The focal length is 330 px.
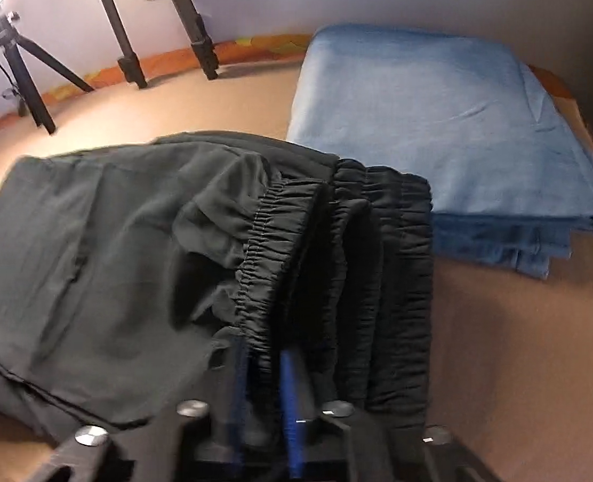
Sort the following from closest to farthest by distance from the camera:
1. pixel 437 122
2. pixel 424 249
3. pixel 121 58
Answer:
pixel 424 249, pixel 437 122, pixel 121 58

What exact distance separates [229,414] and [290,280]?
0.180 feet

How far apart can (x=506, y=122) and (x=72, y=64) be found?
611 millimetres

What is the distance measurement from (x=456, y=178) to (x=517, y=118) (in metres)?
0.105

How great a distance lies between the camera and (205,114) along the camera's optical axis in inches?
11.85

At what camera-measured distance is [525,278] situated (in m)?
0.195

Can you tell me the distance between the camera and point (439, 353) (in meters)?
0.184

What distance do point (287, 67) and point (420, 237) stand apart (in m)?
0.263

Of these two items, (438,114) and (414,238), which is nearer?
(414,238)

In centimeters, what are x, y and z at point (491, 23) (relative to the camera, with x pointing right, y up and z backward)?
(24.8, 26.7, -28.9)

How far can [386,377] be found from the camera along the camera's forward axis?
12.1 cm

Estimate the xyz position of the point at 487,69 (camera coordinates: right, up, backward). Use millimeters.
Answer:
(186, 164, -247)

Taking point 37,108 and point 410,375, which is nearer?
point 410,375

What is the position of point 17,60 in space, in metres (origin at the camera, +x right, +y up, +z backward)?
(-0.352, 0.247, -0.268)

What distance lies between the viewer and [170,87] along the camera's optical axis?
336 mm

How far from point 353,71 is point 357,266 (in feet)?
0.661

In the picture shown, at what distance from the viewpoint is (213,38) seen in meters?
0.382

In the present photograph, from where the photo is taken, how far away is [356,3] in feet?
1.049

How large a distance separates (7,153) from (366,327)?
0.561 metres

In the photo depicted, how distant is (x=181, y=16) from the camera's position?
0.267 meters

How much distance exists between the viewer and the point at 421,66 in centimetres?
25.3

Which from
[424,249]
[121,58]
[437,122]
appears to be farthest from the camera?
[121,58]

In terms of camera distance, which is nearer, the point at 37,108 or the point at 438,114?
the point at 438,114
